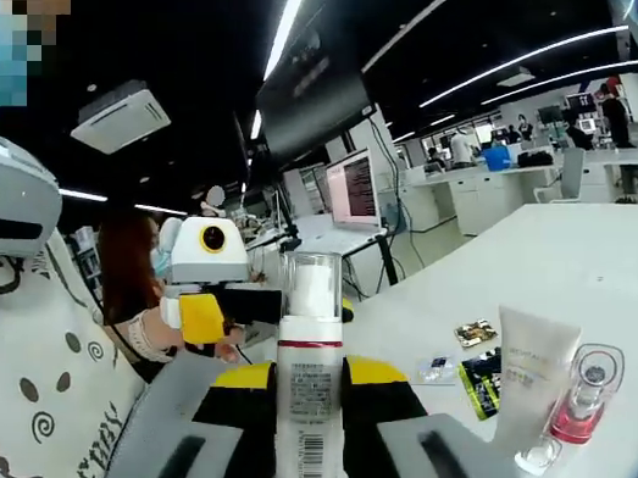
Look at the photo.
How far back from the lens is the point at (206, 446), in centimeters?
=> Depth: 4.4 centimeters.
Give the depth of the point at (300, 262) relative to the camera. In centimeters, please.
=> Close to 11.3 centimeters.
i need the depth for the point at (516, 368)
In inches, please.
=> Around 4.4 inches.
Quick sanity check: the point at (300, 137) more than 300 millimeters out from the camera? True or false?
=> True.
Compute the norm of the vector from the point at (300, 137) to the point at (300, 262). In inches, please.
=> Approximately 29.8 inches.
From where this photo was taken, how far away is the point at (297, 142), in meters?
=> Close to 0.814 meters.
